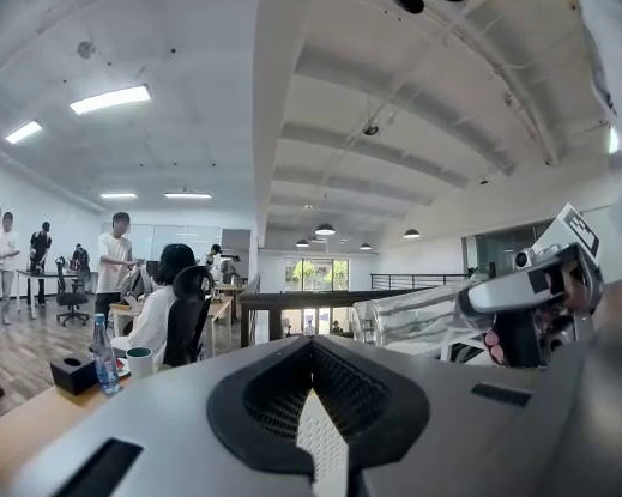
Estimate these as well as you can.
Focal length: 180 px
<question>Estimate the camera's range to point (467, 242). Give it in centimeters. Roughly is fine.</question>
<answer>About 501 centimeters.</answer>
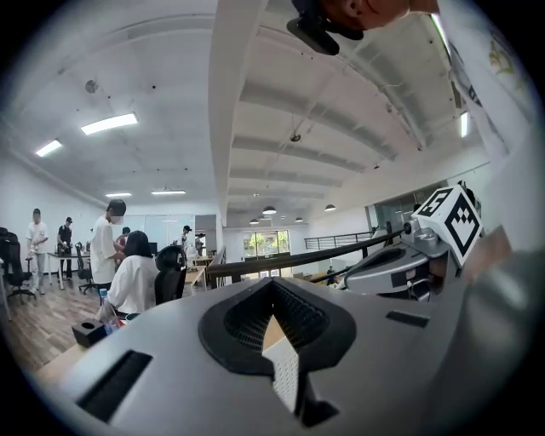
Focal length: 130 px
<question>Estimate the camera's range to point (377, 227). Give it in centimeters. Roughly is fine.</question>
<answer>About 514 centimeters.</answer>
